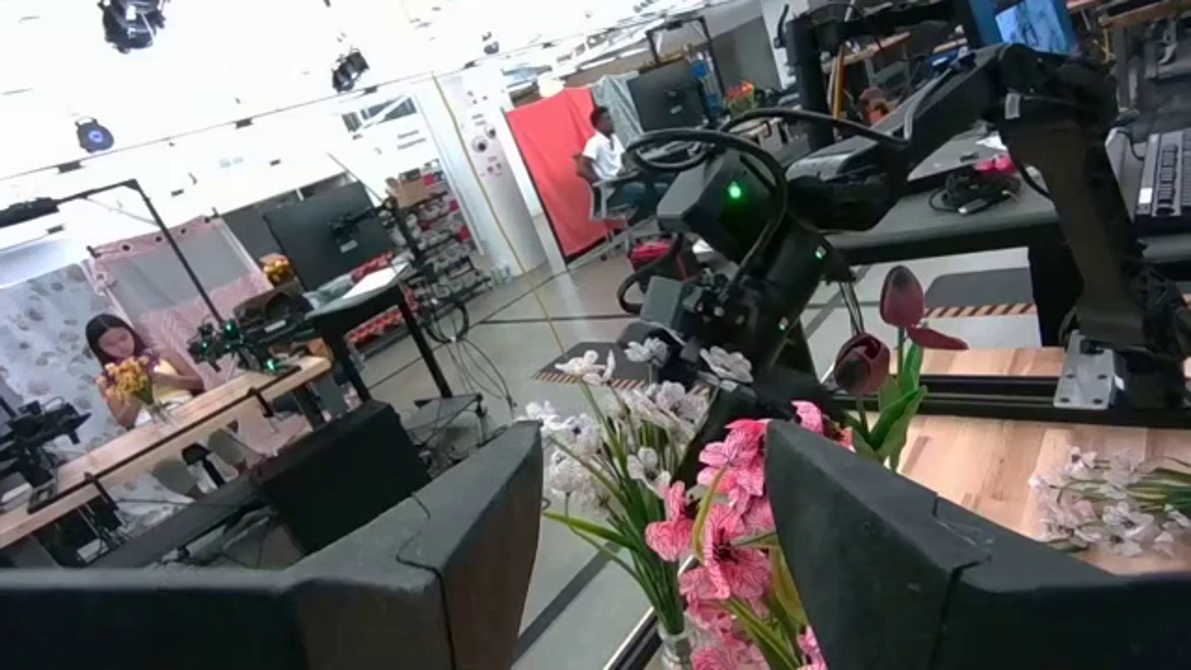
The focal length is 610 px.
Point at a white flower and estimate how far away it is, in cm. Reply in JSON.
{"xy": [730, 365], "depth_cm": 38.7}
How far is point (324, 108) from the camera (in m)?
4.816
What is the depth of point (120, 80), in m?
3.837
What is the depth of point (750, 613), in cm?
21.9
